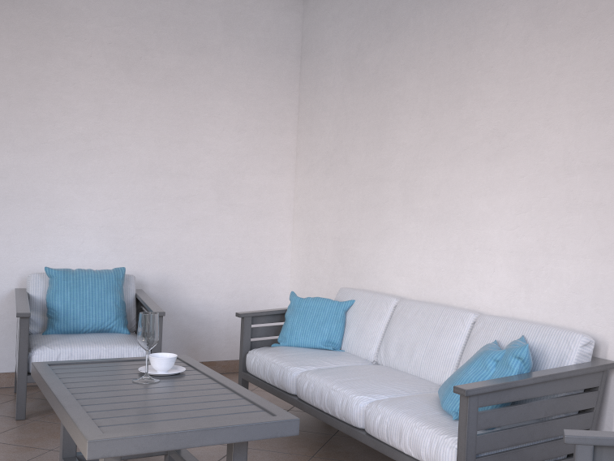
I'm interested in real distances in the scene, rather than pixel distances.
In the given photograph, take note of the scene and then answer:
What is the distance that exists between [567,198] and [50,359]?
2.89 metres

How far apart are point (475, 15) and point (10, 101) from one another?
9.70 feet

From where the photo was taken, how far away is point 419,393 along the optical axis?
334 centimetres

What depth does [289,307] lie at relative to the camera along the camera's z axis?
14.6ft

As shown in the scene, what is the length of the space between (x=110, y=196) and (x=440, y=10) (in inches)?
99.6

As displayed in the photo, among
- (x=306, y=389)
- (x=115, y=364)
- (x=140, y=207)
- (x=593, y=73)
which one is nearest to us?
(x=593, y=73)

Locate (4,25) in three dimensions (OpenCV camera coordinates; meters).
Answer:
(-1.91, -1.30, 4.71)

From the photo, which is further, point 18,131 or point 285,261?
point 285,261

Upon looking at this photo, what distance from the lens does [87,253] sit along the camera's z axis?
16.3 ft

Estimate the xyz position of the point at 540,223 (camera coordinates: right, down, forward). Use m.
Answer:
(1.10, -0.03, 3.34)

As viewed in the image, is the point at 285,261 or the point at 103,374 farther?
the point at 285,261

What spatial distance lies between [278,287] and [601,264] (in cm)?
302

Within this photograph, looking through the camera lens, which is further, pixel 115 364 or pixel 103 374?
pixel 115 364

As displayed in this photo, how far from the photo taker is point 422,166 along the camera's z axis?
418 cm

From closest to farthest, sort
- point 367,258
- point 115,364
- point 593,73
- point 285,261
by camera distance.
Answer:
1. point 593,73
2. point 115,364
3. point 367,258
4. point 285,261

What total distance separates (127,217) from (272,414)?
2.86 m

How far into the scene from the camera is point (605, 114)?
3030 mm

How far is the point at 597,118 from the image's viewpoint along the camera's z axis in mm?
3069

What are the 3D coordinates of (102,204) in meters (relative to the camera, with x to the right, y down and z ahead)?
(-1.39, -0.17, 5.01)

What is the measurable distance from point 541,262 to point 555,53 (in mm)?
975

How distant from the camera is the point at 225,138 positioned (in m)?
5.40

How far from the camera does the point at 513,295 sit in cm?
348

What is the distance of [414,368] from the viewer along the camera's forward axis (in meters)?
3.64
